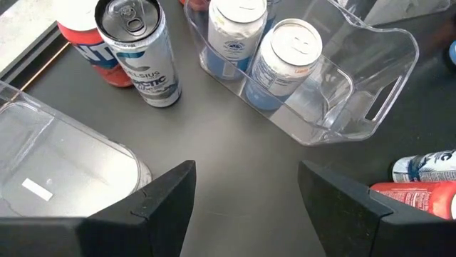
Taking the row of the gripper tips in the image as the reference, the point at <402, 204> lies below it.
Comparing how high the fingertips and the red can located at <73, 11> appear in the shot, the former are lower.
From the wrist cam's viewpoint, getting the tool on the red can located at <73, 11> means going up.
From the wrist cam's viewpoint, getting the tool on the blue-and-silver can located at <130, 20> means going up.
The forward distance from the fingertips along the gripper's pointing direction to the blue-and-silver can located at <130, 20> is 4.6 inches.
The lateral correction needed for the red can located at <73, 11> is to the left.
